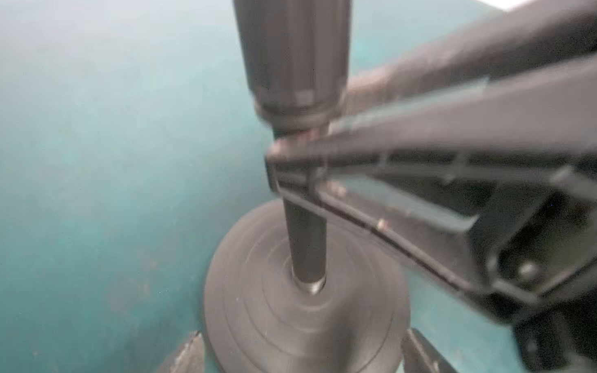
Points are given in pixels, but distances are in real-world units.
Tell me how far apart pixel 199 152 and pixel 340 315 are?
15.5cm

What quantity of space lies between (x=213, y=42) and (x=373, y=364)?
1.107ft

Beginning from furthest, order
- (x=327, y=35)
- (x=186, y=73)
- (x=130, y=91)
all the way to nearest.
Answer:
(x=186, y=73) > (x=130, y=91) > (x=327, y=35)

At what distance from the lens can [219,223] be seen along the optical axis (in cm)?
18.2

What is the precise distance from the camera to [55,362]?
131 millimetres

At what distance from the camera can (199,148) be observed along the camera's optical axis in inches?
8.76

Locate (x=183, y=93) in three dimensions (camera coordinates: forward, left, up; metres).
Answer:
(0.264, 0.109, 0.082)

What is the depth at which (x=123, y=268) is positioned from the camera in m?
0.160

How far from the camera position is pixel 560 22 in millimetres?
61

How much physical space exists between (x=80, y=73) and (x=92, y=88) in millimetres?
29

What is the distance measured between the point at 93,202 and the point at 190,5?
31.0cm

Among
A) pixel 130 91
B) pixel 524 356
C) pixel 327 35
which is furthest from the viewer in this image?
pixel 130 91

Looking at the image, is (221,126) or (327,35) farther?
(221,126)

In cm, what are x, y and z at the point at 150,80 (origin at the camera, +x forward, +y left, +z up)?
(27.2, 14.4, 9.6)

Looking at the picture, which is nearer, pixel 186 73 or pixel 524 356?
pixel 524 356

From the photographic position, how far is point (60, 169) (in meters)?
0.200

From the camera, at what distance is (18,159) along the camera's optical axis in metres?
0.203

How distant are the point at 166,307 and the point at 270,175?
0.365ft

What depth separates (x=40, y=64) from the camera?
0.274 m

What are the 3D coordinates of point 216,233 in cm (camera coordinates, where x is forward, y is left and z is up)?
(17.8, 5.3, -2.9)

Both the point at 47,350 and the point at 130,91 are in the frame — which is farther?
the point at 130,91

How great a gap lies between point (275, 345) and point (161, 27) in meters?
0.360

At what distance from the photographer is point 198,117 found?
0.804ft
